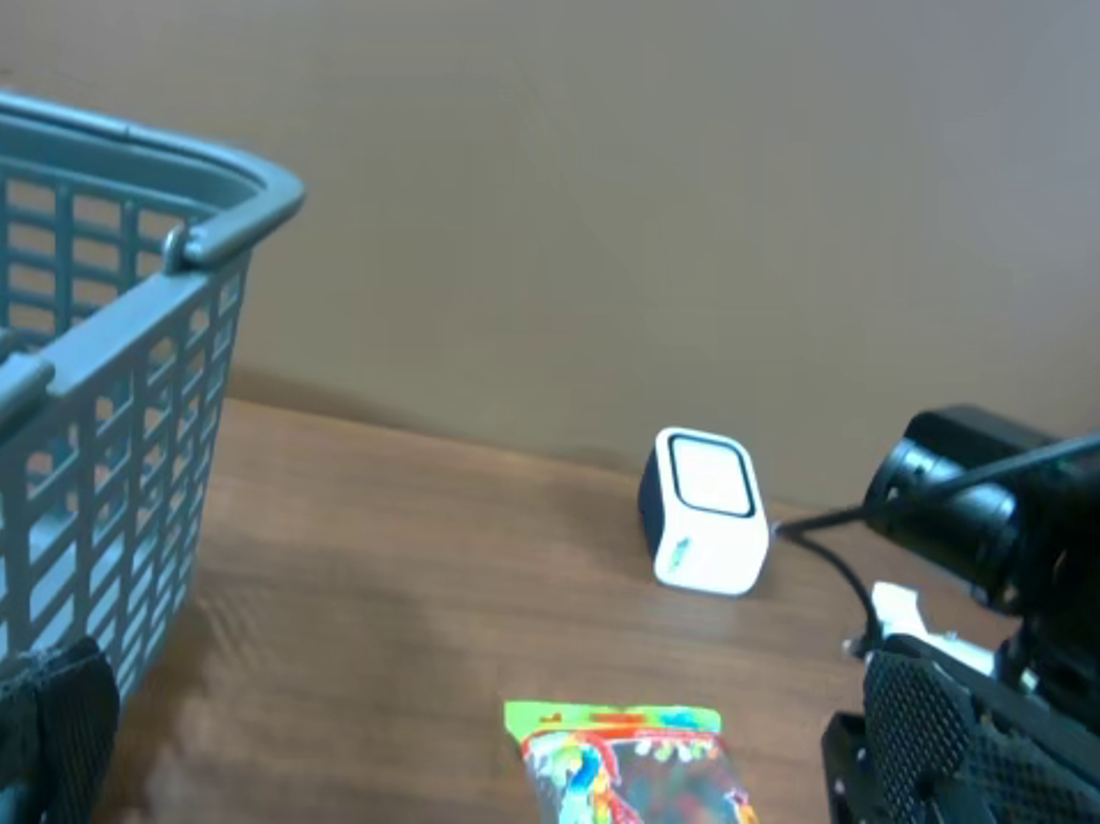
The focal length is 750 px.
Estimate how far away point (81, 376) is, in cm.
18.0
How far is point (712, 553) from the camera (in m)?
0.596
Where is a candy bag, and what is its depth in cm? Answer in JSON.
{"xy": [627, 765], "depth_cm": 40.7}
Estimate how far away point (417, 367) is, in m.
0.712
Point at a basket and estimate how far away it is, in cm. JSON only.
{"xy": [8, 238], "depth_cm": 40.4}
